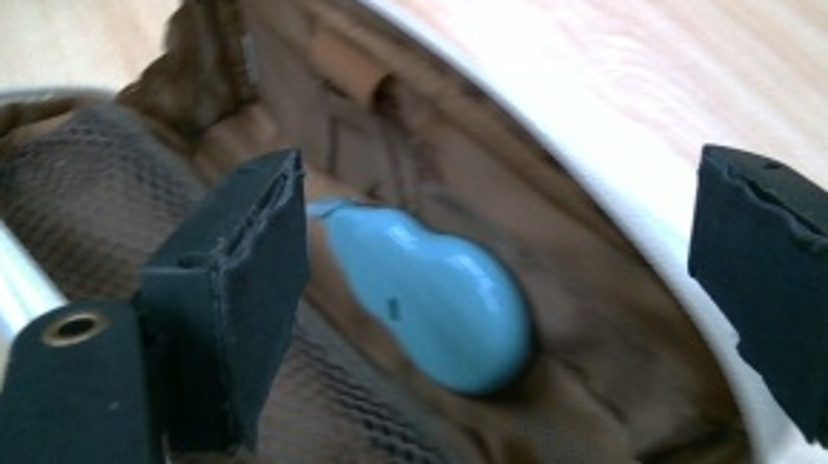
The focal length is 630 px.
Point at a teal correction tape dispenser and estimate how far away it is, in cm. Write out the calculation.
Location: (431, 284)
Opposite edges: (359, 203), (513, 376)
Size in pixels = √((513 - 359)² + (376 - 203)²) = 232 px
Real size ≈ 7.5 cm
Depth = focal length × real size / size in pixels = 630 × 7.5 / 232 = 20.4 cm
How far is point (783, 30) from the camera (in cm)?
28.1
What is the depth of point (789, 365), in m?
0.08
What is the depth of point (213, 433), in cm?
6.8
